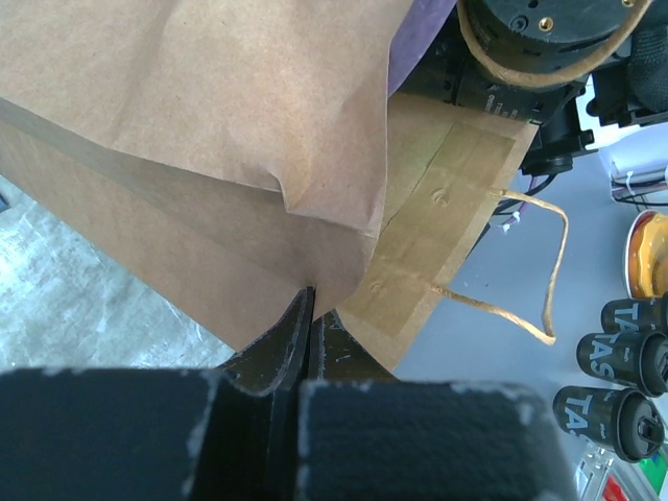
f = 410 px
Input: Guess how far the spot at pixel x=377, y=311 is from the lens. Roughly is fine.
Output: About 210 millimetres.
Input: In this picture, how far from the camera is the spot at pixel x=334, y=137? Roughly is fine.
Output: About 123 millimetres.
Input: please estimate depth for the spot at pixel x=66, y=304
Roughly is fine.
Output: About 303 millimetres.
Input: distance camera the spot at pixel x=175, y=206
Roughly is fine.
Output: About 156 millimetres.
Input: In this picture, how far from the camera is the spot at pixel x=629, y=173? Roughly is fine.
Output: About 699 millimetres.
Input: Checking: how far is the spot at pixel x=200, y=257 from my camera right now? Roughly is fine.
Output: About 164 millimetres.
